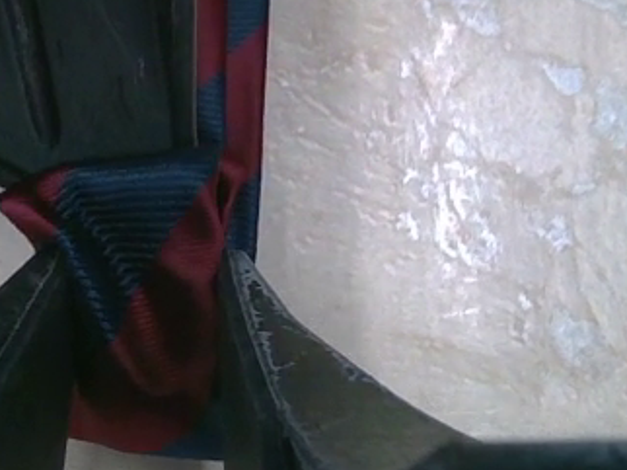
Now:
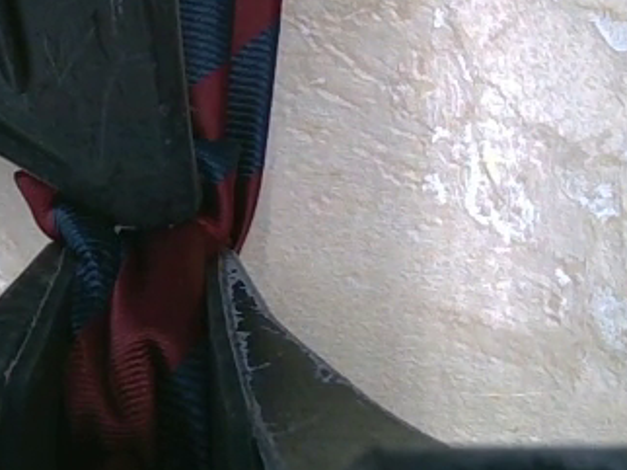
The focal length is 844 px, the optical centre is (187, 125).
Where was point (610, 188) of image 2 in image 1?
[564, 219]
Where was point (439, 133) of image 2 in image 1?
[409, 174]
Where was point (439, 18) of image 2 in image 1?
[405, 69]
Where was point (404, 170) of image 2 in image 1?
[379, 210]
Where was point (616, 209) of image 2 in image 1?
[569, 238]
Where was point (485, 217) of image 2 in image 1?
[454, 250]
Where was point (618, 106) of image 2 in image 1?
[567, 144]
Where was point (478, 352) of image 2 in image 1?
[452, 374]
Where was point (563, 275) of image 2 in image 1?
[525, 301]
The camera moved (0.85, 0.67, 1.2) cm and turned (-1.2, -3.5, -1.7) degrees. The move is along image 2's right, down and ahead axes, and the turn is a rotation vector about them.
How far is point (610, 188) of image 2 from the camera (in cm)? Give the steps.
Same point in image 1: (564, 219)
Lens distortion: small
Without the rotation = (564, 219) rotated by (1.2, 3.5, 1.7) degrees = (624, 216)
Disparity in y = 216 - 188 = 28 px
Pixels from centre = 216 - 125 = 91 px
Depth = (focal length * move down - pixels from centre * move ahead) / disparity = (844 * 0.67 - 91 * 1.2) / 28 = (565.48 - 109.2) / 28 = 456.28 / 28 = 16.3 cm
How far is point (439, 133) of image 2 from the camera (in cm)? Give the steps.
Same point in image 1: (409, 174)
Lens distortion: small
Without the rotation = (409, 174) rotated by (1.2, 3.5, 1.7) degrees = (463, 164)
Disparity in y = 164 - 133 = 31 px
Pixels from centre = 164 - 125 = 39 px
Depth = (focal length * move down - pixels from centre * move ahead) / disparity = (844 * 0.67 - 39 * 1.2) / 31 = (565.48 - 46.8) / 31 = 518.68 / 31 = 16.7 cm
